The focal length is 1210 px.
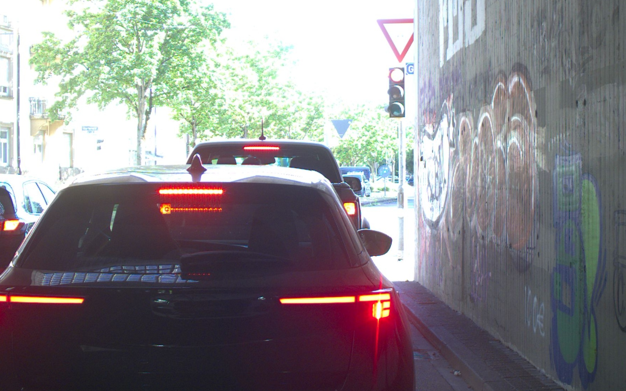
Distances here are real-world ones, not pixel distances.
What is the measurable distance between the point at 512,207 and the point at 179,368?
609 cm

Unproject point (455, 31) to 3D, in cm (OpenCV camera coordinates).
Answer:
(154, -177, 1317)

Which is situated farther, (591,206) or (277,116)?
(277,116)

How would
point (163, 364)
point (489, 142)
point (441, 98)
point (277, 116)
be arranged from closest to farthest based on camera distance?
point (163, 364) → point (489, 142) → point (441, 98) → point (277, 116)

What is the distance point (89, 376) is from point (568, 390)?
4.40 m

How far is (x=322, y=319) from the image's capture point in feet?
14.1

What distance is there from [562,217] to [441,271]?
20.4 ft

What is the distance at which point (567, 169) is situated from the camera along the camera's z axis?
7.98 metres

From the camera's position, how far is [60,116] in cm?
6159

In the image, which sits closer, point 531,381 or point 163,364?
point 163,364

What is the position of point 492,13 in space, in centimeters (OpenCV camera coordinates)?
(160, -160, 1080)

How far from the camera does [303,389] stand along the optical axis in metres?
4.32

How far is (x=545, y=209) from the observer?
869 cm

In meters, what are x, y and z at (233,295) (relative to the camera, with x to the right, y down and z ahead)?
(-0.29, 0.36, 4.45)

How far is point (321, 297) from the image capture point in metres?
4.39

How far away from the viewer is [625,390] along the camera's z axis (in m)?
6.68

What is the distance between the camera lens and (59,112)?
58.0 m

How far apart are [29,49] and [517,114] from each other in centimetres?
5367

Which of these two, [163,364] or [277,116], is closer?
[163,364]

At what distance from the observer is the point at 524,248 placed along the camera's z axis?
9.49 metres

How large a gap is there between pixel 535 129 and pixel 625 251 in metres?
2.50

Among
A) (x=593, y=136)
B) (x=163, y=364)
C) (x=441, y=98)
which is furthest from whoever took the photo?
(x=441, y=98)

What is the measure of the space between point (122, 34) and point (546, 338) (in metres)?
46.7
